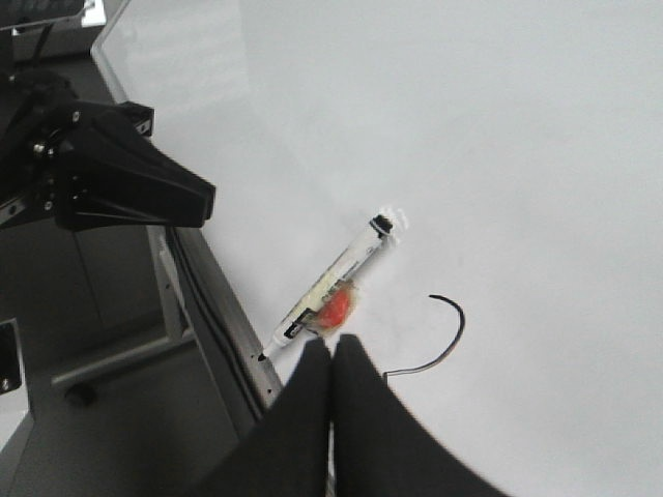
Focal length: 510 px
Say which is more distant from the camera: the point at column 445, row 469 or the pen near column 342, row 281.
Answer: I think the pen near column 342, row 281.
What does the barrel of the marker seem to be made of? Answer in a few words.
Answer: Most likely plastic.
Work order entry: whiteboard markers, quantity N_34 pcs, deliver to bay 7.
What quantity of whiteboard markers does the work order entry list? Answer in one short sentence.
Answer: The entry lists N_34 pcs of whiteboard markers.
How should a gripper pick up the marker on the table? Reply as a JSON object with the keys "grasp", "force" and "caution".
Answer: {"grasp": "close the fingers across the middle of the barrel", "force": "gentle but firm", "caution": "it lies near the table edge, so avoid pushing it off"}
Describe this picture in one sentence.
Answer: A camera on a gripper looks down at a pale tabletop where a white marker with dark ends lies near the edge beside a small red item and a thin dark curved strand, with another black gripper visible at the left.
